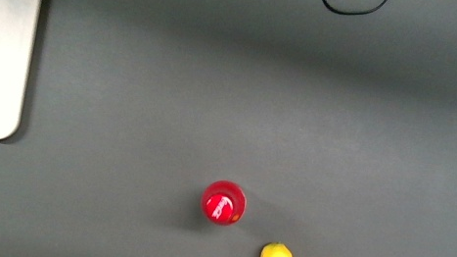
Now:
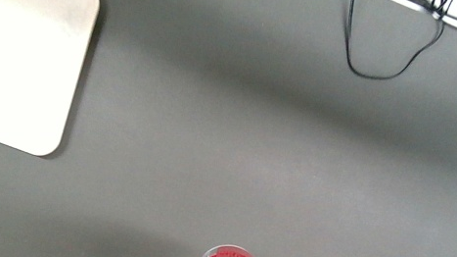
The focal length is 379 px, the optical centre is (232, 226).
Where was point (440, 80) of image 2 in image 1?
[427, 9]
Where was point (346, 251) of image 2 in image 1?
[346, 209]
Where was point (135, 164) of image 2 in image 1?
[104, 138]
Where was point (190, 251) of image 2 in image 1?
[174, 228]
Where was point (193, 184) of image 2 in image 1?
[169, 153]
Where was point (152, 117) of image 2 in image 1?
[116, 84]
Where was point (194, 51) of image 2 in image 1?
[154, 7]
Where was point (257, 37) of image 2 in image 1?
out of view
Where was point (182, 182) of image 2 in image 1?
[157, 153]
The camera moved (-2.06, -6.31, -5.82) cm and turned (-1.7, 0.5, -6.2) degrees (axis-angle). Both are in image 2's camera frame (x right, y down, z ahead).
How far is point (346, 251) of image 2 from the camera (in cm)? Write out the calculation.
In image 1: (346, 209)
Lens distortion: small
With the camera's turn undone = (346, 209) rotated by (1.7, -0.5, 6.2) degrees = (344, 210)
Disparity in y = 210 − 251 = -41 px
Pixels from centre = 210 − 226 = -16 px
Depth = (focal length × move down − pixels from centre × move ahead) / disparity = (379 × (-6.31) − (-16) × (-5.82)) / (-41) = (-2391.49 − 93.12) / (-41) = -2484.61 / (-41) = 60.6 cm
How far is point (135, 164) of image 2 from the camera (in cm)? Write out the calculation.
In image 1: (104, 138)
Lens distortion: small
With the camera's turn undone = (104, 138) rotated by (1.7, -0.5, 6.2) degrees = (110, 112)
Disparity in y = 112 − 164 = -52 px
Pixels from centre = 112 − 226 = -114 px
Depth = (focal length × move down − pixels from centre × move ahead) / disparity = (379 × (-6.31) − (-114) × (-5.82)) / (-52) = (-2391.49 − 663.48) / (-52) = -3054.97 / (-52) = 58.7 cm
